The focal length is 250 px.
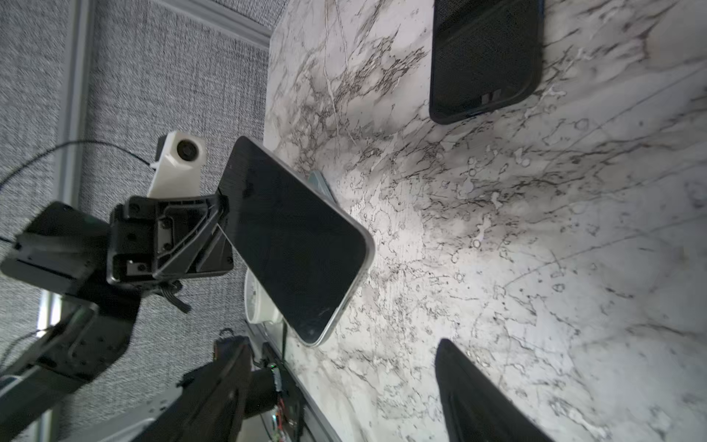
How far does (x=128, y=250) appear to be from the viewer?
8.22 inches

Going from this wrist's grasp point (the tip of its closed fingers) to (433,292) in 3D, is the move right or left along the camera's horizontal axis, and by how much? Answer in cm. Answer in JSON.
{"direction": "right", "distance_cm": 7.3}

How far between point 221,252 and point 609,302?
266mm

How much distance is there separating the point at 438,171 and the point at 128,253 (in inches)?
10.51

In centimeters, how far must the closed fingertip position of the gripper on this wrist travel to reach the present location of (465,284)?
12.0

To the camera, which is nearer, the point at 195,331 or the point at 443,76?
the point at 443,76

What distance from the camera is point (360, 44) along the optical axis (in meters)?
0.309

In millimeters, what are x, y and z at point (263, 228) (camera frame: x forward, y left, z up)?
(166, 54, -9)

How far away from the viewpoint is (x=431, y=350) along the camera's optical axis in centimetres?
19.6

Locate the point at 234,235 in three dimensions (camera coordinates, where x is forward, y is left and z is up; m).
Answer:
(0.187, 0.082, -0.016)

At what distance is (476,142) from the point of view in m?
0.177

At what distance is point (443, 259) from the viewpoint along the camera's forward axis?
0.632 feet

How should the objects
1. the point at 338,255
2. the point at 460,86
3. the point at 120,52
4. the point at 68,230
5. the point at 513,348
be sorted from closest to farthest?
the point at 338,255
the point at 513,348
the point at 460,86
the point at 68,230
the point at 120,52

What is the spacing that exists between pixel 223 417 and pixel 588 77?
21.5 cm

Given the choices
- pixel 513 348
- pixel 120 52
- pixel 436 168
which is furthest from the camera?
pixel 120 52

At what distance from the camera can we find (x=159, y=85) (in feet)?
2.027

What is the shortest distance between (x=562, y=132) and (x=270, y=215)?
177 millimetres

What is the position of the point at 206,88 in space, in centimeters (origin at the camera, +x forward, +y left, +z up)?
(67.6, 37.4, 31.9)

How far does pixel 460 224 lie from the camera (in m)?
0.182

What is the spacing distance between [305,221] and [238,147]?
97 millimetres

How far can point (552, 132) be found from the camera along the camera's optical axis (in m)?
0.140

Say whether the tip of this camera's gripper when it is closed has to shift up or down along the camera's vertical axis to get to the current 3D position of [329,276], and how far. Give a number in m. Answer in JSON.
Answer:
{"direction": "up", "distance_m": 0.020}

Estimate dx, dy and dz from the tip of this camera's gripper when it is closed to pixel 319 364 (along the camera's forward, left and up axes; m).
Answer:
(0.246, 0.032, -0.145)

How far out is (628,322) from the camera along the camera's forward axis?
0.366 ft

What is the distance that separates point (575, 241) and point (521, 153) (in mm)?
55

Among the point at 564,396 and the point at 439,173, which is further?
the point at 439,173

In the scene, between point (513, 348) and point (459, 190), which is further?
point (459, 190)
